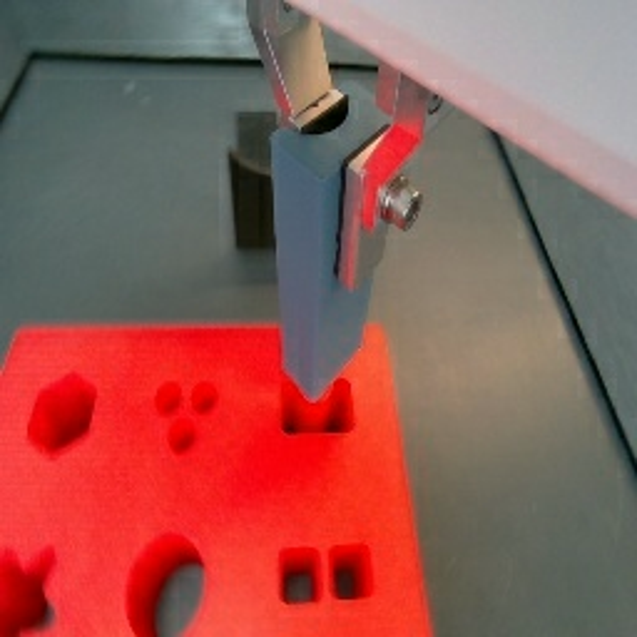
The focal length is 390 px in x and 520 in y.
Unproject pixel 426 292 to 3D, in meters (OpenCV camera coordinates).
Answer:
(0.099, -0.019, 0.334)

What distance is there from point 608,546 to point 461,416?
0.10 m

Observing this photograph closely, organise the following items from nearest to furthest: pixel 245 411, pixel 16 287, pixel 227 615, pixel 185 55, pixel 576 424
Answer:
pixel 227 615
pixel 245 411
pixel 576 424
pixel 16 287
pixel 185 55

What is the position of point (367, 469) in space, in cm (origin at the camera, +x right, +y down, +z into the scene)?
(3.0, 6.0, 21.1)

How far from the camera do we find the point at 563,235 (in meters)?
0.35

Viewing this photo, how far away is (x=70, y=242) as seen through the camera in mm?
333

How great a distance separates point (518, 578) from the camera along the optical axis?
23.7 cm

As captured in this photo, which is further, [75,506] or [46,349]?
[46,349]

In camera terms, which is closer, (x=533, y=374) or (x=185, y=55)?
(x=533, y=374)

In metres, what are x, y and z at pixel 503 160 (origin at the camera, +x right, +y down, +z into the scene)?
(0.211, -0.132, 0.424)

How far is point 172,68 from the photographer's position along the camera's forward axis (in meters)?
0.47

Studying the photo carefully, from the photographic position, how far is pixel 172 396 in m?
0.23

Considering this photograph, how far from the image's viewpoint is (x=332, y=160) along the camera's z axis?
12.1cm

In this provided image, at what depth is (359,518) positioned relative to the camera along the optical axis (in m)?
0.20

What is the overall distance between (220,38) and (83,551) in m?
0.47

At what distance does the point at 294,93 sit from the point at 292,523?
0.491 feet

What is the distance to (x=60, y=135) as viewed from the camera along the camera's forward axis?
0.40 metres

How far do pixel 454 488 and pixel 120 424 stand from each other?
8.26 inches

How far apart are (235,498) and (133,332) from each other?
0.10 m

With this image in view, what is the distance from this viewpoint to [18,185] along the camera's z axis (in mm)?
359

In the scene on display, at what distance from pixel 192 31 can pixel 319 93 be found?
459 millimetres

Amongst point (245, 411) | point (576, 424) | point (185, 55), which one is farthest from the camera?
point (185, 55)

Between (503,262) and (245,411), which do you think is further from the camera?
(503,262)
